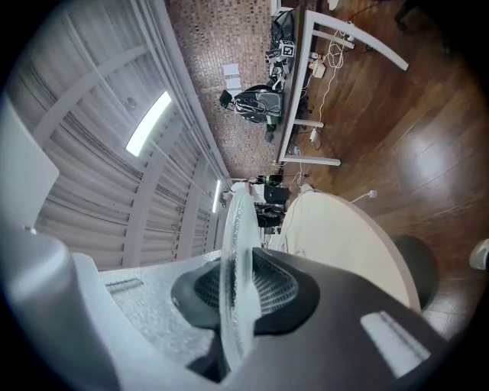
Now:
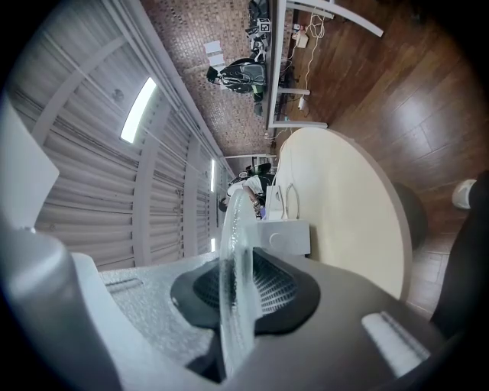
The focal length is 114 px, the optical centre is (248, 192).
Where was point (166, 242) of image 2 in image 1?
[157, 259]
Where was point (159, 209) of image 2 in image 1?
[156, 224]
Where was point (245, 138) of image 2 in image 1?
[253, 163]
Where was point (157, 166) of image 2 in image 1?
[161, 181]
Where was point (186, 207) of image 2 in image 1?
[184, 225]
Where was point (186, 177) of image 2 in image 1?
[189, 195]
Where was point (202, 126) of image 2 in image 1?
[212, 146]
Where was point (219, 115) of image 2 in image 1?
[230, 138]
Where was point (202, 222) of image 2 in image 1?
[199, 242]
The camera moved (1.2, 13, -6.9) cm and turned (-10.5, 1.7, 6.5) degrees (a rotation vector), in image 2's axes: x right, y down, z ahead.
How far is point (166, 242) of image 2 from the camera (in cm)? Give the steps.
In image 1: (157, 259)
Lens distortion: too large to triangulate
Depth ≈ 193.4 cm
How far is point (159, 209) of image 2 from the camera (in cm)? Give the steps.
In image 1: (156, 224)
Lens distortion: too large to triangulate
Depth ≈ 187.1 cm
